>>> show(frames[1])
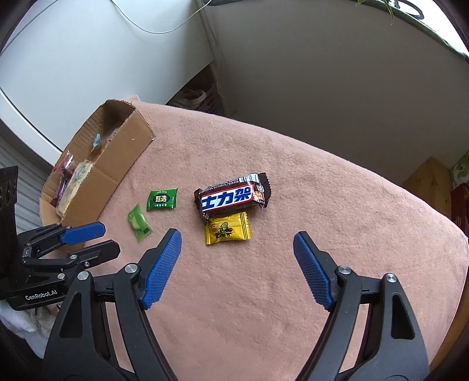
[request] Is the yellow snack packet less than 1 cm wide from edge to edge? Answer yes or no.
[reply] No
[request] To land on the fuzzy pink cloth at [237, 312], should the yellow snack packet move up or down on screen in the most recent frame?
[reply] Down
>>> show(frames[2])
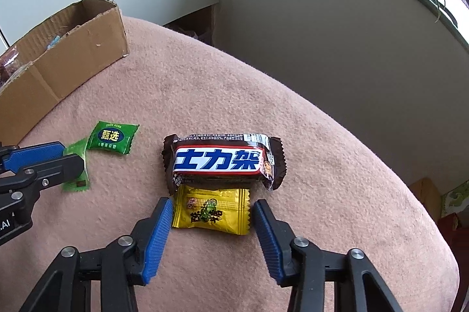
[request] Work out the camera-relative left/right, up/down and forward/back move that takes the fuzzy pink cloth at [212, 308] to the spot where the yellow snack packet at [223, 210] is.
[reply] Right: 0.6 cm, up: 6.0 cm, forward: 1.8 cm
